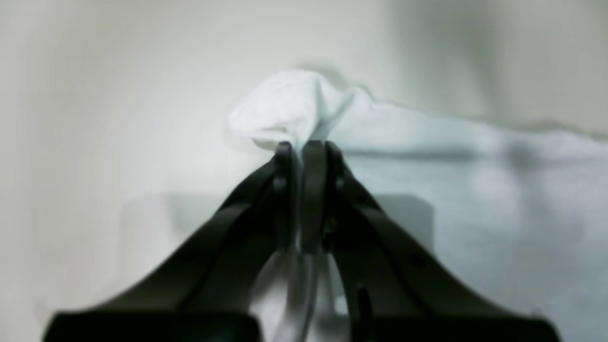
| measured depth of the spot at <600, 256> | 0.133 meters |
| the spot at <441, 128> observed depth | 0.133 meters |
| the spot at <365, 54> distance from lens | 0.153 meters |
